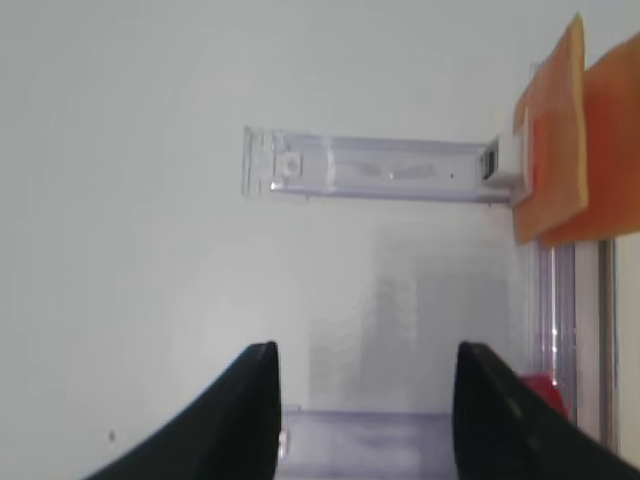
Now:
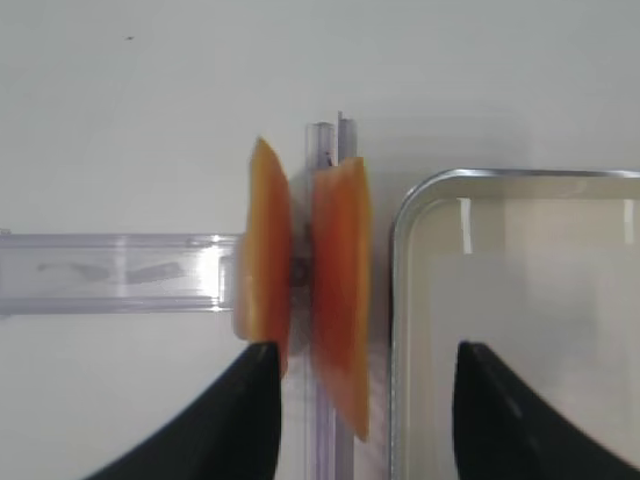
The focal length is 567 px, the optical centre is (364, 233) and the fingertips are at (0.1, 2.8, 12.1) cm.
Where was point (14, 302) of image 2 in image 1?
[313, 186]
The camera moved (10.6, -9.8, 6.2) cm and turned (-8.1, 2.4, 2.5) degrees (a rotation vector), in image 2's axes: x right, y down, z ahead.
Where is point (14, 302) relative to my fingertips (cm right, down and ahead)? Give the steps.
In image 1: (313, 186)
Lens distortion: small
Corrected for the turn = (313, 186) rotated by (8.1, -2.4, -2.5) degrees = (284, 106)
Shift in x = 284 - 14 = 270 px
Pixels from centre = 284 - 364 = -80 px
Depth = (focal length * move right - pixels from centre * move ahead) / shift = (567 * 10.6 - (-80) * 6.2) / 270 = (6010.2 - (-496)) / 270 = 6506.2 / 270 = 24.1 cm
Right of the camera ~ -14.7 cm
Down from the camera ~ 2.9 cm
Offset = (right, down, depth) - fingertips = (-14.7, 2.9, 24.1) - (0.1, 2.8, 12.1) = (-14.8, 0.1, 12.0) cm
Would the fingertips close on that exact spot? no
